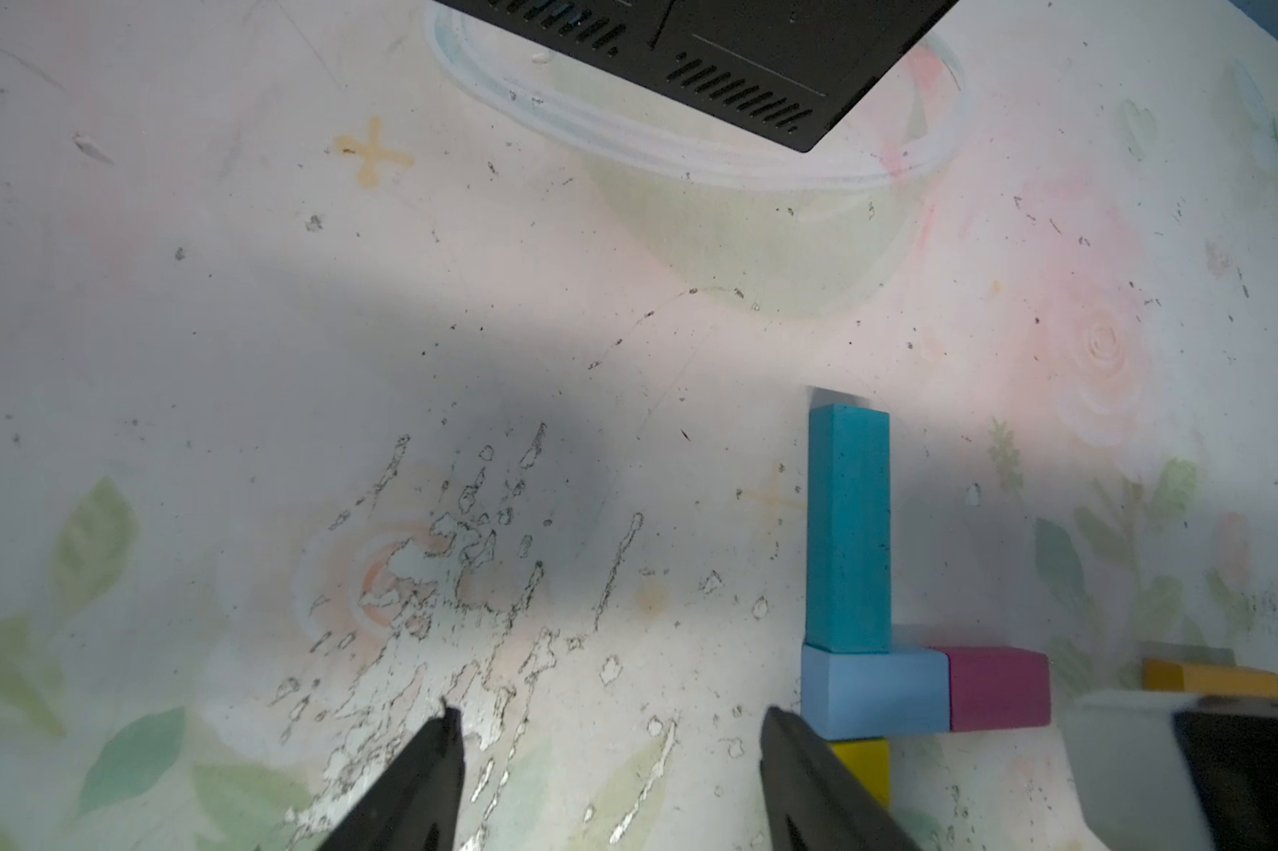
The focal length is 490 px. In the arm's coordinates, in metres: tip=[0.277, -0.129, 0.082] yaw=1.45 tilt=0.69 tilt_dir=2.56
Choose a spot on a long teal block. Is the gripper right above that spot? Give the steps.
Long teal block: at (848, 442)
Going straight down, the gripper lands at: (540, 626)
Gap right in the picture ≈ 0.116 m
Gap up in the picture ≈ 0.059 m
Picture right, in the arm's axes = (cos(yaw), sin(yaw)) = (cos(1.45), sin(1.45)) = (0.121, 0.993)
Picture up, in the arm's axes = (-sin(yaw), cos(yaw)) = (-0.993, 0.121)
Move = gap right × picture right + gap up × picture up = 0.116 × (0.121, 0.993) + 0.059 × (-0.993, 0.121) = (-0.045, 0.122) m
Goal = tip + move = (0.277, -0.129) + (-0.045, 0.122) = (0.232, -0.007) m
Distance to move = √((-0.045)² + 0.122²) = 0.130 m
Lined up (within 0.02 m)? 0.130 ≥ 0.02, so no
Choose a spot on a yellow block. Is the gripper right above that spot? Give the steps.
Yellow block: at (862, 755)
Going straight down, the gripper lands at: (540, 626)
Gap right in the picture ≈ 0.116 m
Gap up in the picture ≈ -0.047 m
Picture right, in the arm's axes = (cos(yaw), sin(yaw)) = (cos(1.45), sin(1.45)) = (0.121, 0.993)
Picture up, in the arm's axes = (-sin(yaw), cos(yaw)) = (-0.993, 0.121)
Move = gap right × picture right + gap up × picture up = 0.116 × (0.121, 0.993) + (-0.047) × (-0.993, 0.121) = (0.061, 0.110) m
Goal = tip + move = (0.277, -0.129) + (0.061, 0.110) = (0.338, -0.019) m
Distance to move = √(0.061² + 0.110²) = 0.126 m
Lined up (within 0.02 m)? 0.126 ≥ 0.02, so no
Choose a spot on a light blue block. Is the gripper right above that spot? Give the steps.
Light blue block: at (867, 694)
Going straight down, the gripper lands at: (540, 626)
Gap right in the picture ≈ 0.117 m
Gap up in the picture ≈ -0.028 m
Picture right, in the arm's axes = (cos(yaw), sin(yaw)) = (cos(1.45), sin(1.45)) = (0.121, 0.993)
Picture up, in the arm's axes = (-sin(yaw), cos(yaw)) = (-0.993, 0.121)
Move = gap right × picture right + gap up × picture up = 0.117 × (0.121, 0.993) + (-0.028) × (-0.993, 0.121) = (0.042, 0.113) m
Goal = tip + move = (0.277, -0.129) + (0.042, 0.113) = (0.319, -0.016) m
Distance to move = √(0.042² + 0.113²) = 0.121 m
Lined up (within 0.02 m)? 0.121 ≥ 0.02, so no
